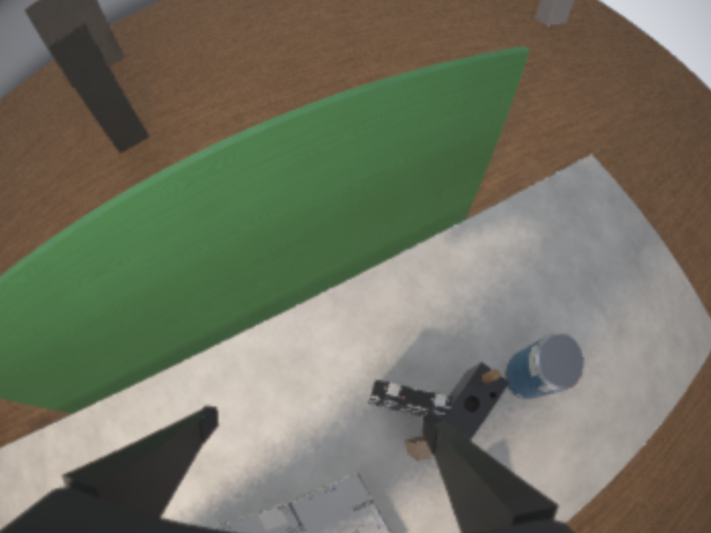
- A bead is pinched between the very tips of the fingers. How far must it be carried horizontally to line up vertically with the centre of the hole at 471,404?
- About 156 mm
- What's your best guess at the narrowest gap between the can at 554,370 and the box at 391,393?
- About 114 mm
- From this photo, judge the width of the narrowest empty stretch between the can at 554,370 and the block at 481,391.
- About 23 mm
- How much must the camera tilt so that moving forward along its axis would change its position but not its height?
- About 64 degrees
